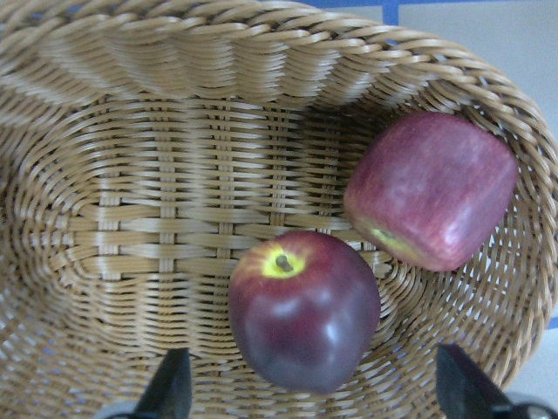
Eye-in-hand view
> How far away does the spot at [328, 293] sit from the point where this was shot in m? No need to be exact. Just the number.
0.18
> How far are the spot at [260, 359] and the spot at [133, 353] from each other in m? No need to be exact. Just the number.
0.11
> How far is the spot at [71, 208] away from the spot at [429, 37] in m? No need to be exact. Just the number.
0.21
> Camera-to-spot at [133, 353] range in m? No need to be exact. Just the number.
0.26
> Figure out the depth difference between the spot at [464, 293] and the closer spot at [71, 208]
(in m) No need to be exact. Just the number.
0.04
